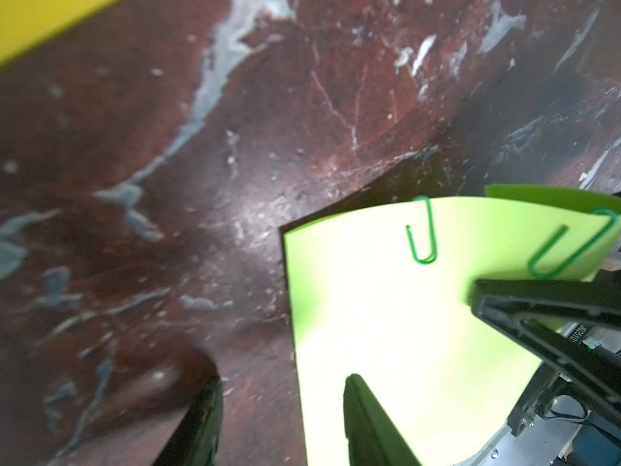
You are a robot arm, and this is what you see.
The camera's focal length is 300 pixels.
> Using screen coordinates where y increases downward, is the dy needed to move a cursor from the lime green document at [387, 323] to the green paperclip at [603, 210] negative or positive?
negative
> If the two objects switched spots, which would shift right in the camera's view, the lime green document at [387, 323] or the green paperclip at [603, 210]?
the lime green document
> If I poke the green paperclip at [603, 210] on its right side, will it slide toward the centre of the photo?
yes
> Suppose the picture were reflected as in a mirror. Where would the gripper sit relative to the lime green document at [387, 323], left or right?
right
